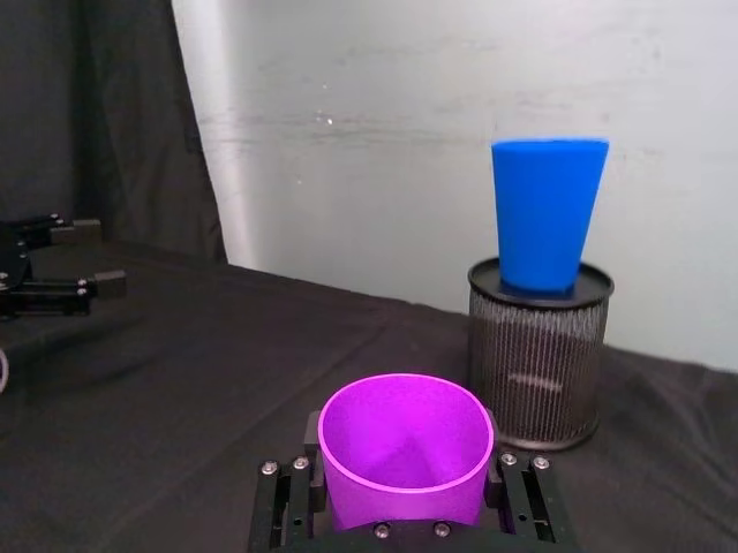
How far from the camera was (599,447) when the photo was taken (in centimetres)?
27.4

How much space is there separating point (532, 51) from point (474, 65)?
81mm

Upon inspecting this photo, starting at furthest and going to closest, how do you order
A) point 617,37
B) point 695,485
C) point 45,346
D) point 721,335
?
point 721,335 > point 617,37 > point 45,346 > point 695,485

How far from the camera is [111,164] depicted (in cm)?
80.5

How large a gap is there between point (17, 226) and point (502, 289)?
13.69 inches

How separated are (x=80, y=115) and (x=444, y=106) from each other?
59.5cm

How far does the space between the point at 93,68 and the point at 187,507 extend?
777 mm

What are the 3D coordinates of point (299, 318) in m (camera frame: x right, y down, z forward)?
(-0.070, 0.042, 0.460)

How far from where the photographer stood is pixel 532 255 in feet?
0.842

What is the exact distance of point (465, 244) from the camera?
2.460ft

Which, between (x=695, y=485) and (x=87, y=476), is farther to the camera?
(x=87, y=476)

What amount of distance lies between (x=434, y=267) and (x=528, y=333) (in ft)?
1.802

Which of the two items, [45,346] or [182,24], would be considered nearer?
[45,346]

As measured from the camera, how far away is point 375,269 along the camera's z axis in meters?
0.869

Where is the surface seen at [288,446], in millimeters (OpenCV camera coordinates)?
(-50, 107, 286)

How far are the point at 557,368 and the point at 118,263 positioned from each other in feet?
2.071

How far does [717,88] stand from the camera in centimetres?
51.9

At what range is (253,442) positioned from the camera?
0.292 metres

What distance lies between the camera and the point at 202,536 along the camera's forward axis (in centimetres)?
22.7

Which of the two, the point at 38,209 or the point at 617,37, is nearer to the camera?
the point at 617,37

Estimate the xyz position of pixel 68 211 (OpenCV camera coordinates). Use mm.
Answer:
(-500, -110, 752)

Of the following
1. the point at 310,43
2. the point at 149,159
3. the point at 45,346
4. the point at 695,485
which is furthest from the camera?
the point at 149,159

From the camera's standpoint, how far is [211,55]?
902mm
